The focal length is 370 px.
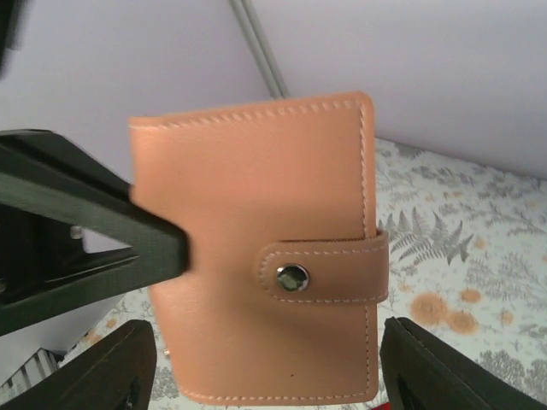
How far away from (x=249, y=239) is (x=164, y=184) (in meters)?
0.03

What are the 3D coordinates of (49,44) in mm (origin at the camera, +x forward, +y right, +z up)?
(533, -333, 237)

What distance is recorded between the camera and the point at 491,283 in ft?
1.58

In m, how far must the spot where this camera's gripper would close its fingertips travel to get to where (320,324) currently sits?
0.03

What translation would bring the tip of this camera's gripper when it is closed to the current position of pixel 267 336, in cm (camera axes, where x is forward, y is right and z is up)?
(2.8, -0.2, -1.0)

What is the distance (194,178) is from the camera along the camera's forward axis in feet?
0.36

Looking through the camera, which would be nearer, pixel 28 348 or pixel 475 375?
pixel 475 375

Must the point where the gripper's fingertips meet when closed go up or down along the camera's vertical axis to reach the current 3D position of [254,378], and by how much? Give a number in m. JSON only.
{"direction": "down", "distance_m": 0.027}

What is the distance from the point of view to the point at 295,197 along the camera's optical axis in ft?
0.36

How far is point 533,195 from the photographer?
21.09 inches

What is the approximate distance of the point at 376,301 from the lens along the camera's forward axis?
118 millimetres

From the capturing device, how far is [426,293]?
0.50 meters

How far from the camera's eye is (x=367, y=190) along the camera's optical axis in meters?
0.11

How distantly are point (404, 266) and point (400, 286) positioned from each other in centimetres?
3.2

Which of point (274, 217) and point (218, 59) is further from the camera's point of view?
point (218, 59)

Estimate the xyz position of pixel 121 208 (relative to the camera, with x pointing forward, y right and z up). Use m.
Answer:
(0.115, -0.048, -0.001)

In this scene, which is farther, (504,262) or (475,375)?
(504,262)

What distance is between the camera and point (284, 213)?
11.1 cm

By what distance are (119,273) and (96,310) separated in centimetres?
69.2

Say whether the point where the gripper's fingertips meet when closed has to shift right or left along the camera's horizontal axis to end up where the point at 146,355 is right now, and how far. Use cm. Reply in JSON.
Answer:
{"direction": "left", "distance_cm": 3.1}

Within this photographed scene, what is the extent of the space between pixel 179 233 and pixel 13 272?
0.201 feet

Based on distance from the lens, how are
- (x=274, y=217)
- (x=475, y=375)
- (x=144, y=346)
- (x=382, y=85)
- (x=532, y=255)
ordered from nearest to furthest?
1. (x=475, y=375)
2. (x=144, y=346)
3. (x=274, y=217)
4. (x=532, y=255)
5. (x=382, y=85)

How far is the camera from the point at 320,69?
710 millimetres

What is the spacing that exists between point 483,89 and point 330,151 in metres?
0.51

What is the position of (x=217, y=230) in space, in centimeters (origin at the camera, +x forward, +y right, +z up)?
(11.4, -1.8, -0.8)

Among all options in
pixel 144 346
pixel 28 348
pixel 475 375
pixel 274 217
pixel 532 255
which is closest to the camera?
pixel 475 375

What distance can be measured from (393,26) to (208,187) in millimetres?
529
